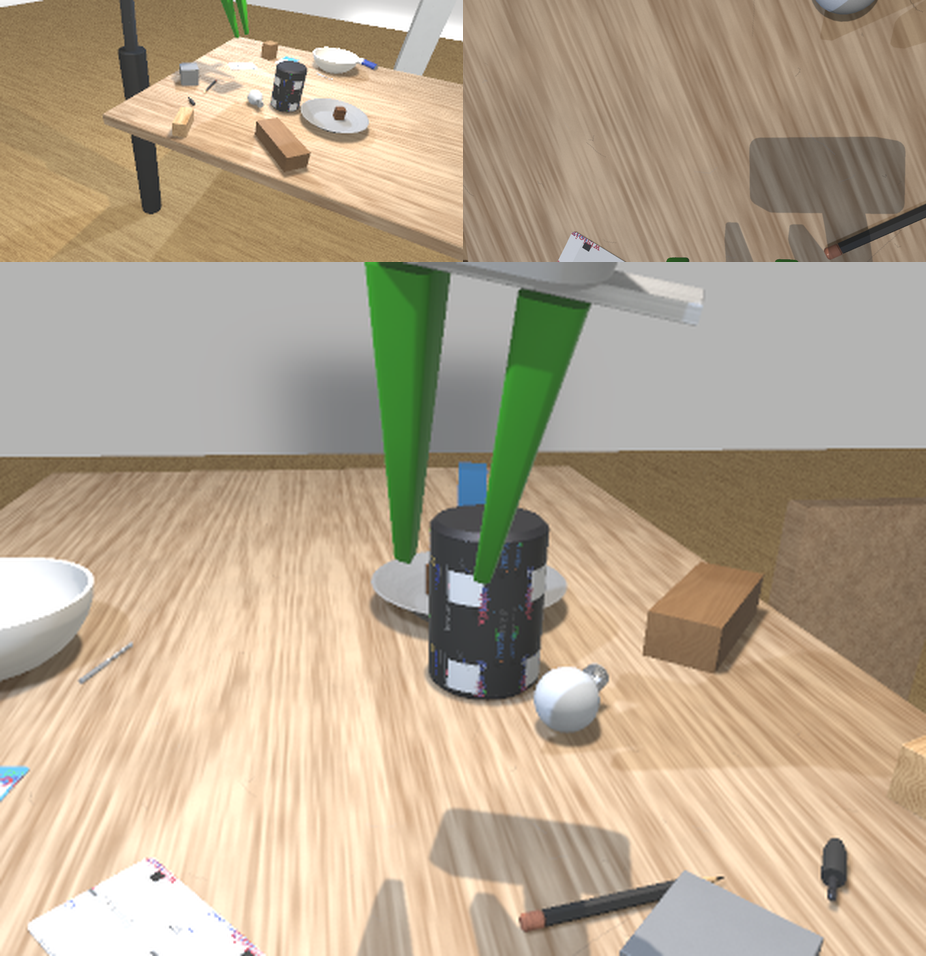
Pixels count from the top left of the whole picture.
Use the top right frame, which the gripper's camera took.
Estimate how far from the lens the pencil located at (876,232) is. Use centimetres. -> I'd say 24.6 centimetres.
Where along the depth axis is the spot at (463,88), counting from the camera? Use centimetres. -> Around 29.4 centimetres.
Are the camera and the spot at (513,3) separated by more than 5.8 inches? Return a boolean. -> True
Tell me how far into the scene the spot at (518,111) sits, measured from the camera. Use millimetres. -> 288 millimetres from the camera.
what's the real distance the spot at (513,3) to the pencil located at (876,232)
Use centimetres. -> About 27.3 centimetres, straight-line.
